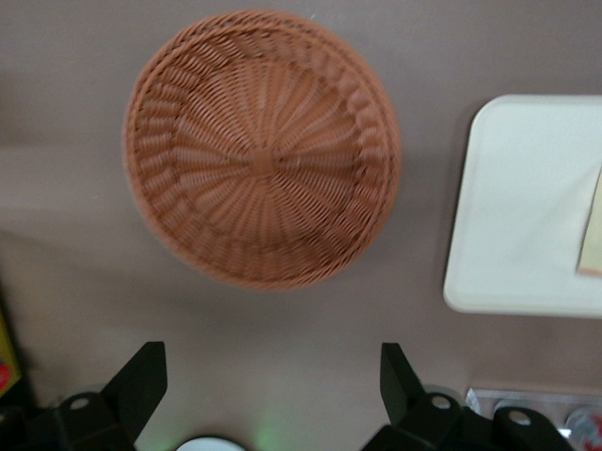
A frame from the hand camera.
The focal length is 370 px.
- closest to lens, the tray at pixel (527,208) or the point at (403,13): The point at (403,13)
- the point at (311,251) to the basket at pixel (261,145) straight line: 5.4 in
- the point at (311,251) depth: 17.3 in
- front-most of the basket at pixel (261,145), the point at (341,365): The basket at pixel (261,145)
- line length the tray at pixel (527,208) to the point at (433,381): 11.1 in
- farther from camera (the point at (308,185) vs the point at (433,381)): The point at (433,381)
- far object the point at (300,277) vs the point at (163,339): The point at (163,339)
